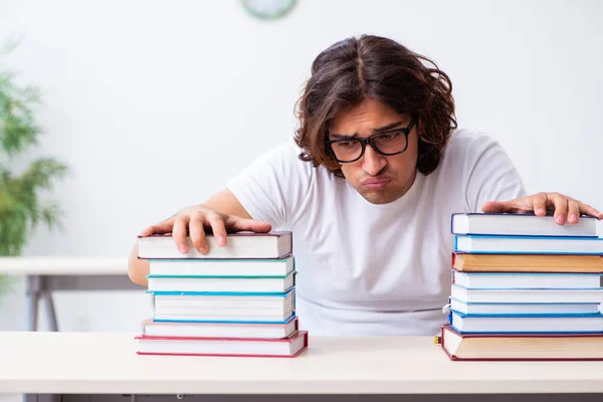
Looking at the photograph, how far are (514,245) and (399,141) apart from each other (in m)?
0.47

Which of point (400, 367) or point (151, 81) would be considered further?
point (151, 81)

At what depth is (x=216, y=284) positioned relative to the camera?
1.06 metres

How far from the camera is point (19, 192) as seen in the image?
411 cm

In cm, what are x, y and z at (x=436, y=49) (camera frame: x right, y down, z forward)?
(78, -87, 398)

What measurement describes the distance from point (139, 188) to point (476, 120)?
2051 millimetres

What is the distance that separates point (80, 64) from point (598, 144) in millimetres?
3109

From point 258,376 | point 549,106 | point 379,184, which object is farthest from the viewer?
point 549,106

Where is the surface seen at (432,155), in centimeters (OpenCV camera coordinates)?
(30, -10, 158)

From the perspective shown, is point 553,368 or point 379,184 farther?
point 379,184

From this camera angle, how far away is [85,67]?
419 centimetres

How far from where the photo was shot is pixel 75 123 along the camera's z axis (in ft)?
13.8

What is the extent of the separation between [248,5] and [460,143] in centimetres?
277

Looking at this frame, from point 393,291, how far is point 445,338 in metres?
0.45

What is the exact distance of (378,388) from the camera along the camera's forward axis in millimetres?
926

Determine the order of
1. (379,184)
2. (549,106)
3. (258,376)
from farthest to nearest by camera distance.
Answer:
(549,106) → (379,184) → (258,376)

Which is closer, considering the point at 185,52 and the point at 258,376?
the point at 258,376

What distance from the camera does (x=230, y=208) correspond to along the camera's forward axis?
5.21ft

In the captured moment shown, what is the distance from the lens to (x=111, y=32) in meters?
4.17

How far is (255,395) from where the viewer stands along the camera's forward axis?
45.5 inches

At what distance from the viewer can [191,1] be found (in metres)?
4.11

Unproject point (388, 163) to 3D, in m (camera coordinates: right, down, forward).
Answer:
(0.18, -0.08, 1.43)

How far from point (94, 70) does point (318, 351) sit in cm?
349
